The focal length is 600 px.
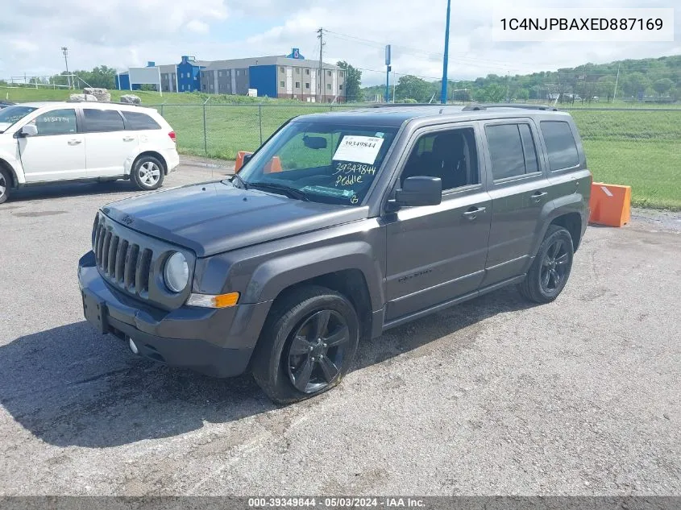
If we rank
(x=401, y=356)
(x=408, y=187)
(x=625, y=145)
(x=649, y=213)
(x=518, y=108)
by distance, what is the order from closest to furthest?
(x=408, y=187) → (x=401, y=356) → (x=518, y=108) → (x=649, y=213) → (x=625, y=145)

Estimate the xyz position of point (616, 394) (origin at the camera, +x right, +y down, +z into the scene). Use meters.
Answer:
(1.94, 0.98, 4.21)

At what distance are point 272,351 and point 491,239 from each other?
7.52 feet

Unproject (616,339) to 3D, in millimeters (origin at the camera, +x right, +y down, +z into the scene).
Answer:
(2378, 730, 5184)

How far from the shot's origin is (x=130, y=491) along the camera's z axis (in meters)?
3.05

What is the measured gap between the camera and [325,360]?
4.01 meters

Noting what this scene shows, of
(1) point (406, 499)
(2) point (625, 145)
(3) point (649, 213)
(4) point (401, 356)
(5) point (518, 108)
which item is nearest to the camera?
(1) point (406, 499)

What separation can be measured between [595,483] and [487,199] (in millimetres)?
2392

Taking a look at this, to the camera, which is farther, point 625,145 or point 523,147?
point 625,145

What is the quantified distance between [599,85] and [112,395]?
44.6 meters

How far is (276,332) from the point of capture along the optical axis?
3.63 metres

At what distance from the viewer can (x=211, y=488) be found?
10.2 ft

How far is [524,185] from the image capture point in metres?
5.32

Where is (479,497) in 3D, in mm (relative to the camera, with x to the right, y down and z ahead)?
(712, 1245, 3084)

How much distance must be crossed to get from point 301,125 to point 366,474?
307cm

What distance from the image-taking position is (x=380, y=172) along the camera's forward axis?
425 cm

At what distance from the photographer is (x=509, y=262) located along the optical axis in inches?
210

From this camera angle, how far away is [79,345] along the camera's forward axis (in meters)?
4.76

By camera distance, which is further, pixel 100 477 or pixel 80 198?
pixel 80 198

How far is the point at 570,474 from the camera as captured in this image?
3285mm

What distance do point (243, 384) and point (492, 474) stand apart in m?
1.78

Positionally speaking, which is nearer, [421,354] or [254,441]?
[254,441]

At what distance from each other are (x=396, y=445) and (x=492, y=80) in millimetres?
37661
